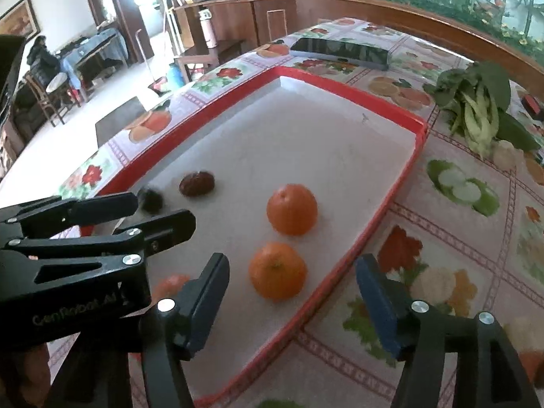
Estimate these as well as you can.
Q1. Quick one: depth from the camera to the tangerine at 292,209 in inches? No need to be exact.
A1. 6

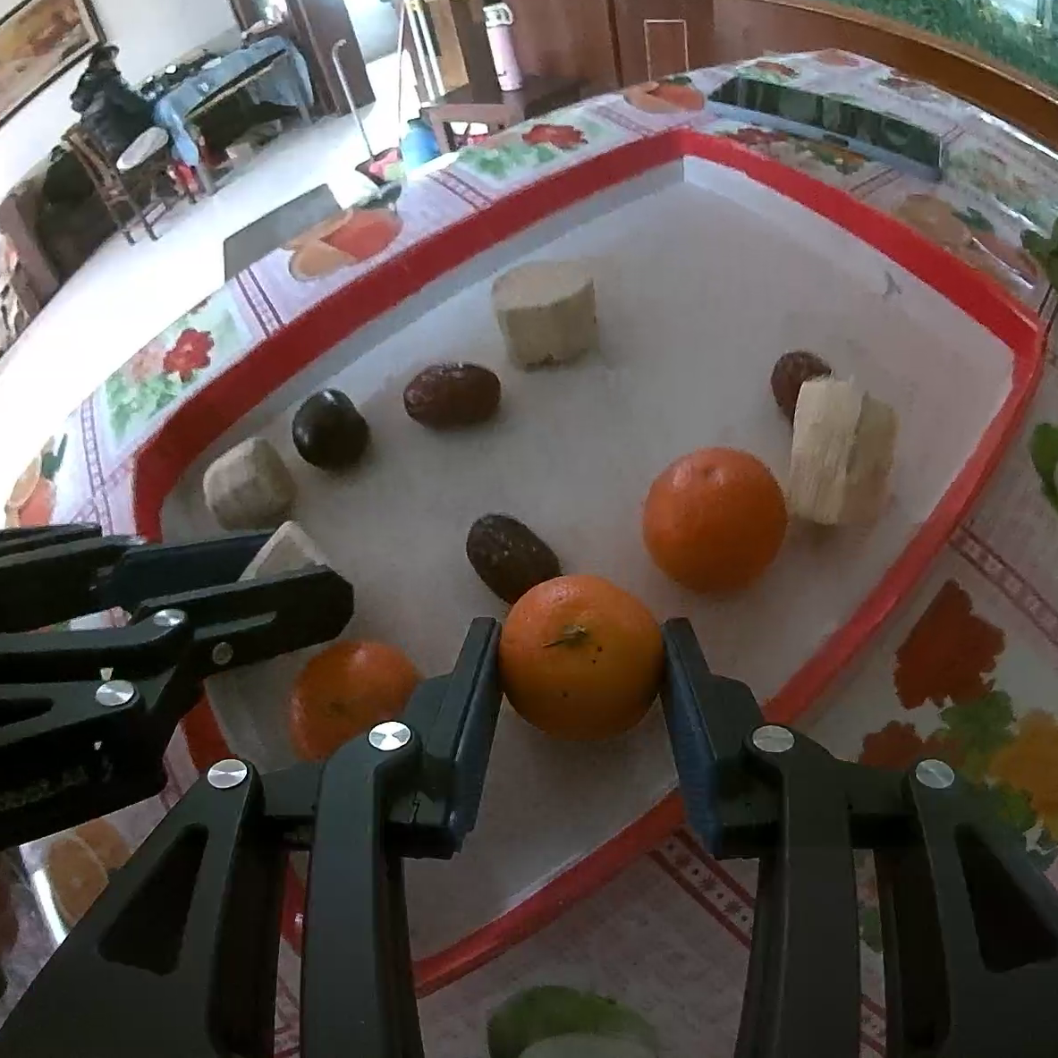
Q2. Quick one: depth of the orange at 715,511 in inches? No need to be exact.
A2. 5

